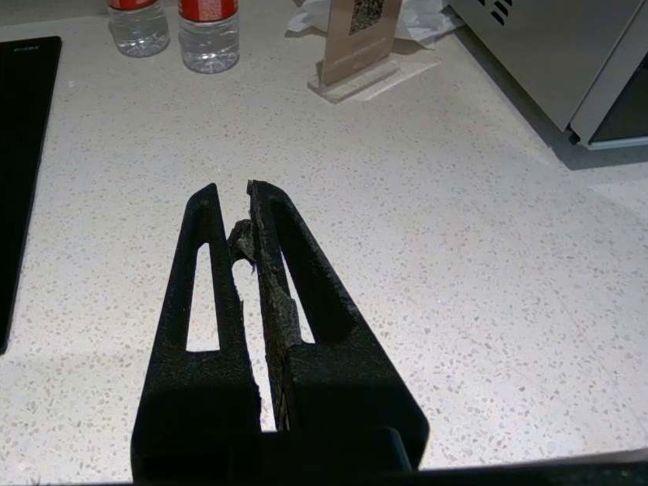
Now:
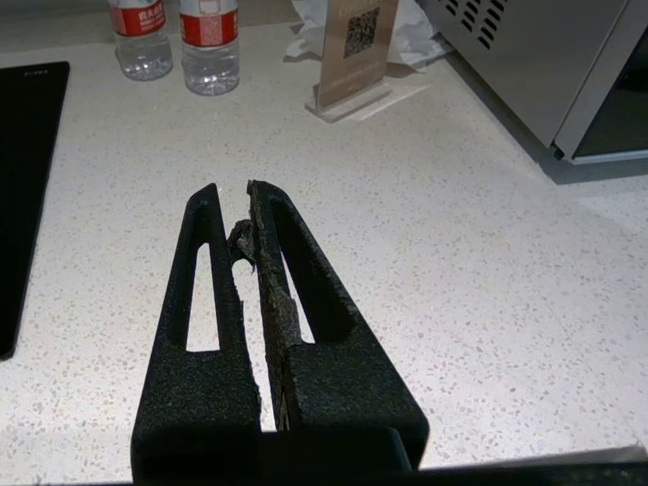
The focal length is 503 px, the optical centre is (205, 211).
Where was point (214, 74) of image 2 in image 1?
[212, 51]
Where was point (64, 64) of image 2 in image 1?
[56, 39]
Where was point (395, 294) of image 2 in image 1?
[401, 287]
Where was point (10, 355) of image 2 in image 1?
[2, 351]
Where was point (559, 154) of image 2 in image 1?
[574, 139]
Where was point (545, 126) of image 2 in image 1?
[560, 109]
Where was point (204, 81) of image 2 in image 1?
[202, 58]
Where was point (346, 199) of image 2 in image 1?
[350, 186]
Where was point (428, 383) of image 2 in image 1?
[435, 381]
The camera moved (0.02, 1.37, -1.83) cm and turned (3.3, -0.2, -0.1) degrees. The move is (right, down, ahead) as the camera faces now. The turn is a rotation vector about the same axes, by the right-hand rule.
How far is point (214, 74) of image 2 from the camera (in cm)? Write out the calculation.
Same point in image 1: (212, 51)
Lens distortion: small
Without the rotation = (212, 51) rotated by (-3.3, 0.2, 0.1) degrees = (214, 82)
Disparity in y = 82 - 74 = 8 px, too small to triangulate
Estimated depth ≈ 57.3 cm
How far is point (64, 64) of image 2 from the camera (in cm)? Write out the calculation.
Same point in image 1: (56, 39)
Lens distortion: small
Without the rotation = (56, 39) rotated by (-3.3, 0.2, 0.1) degrees = (61, 71)
Disparity in y = 71 - 64 = 7 px, too small to triangulate
Estimated depth ≈ 65.8 cm
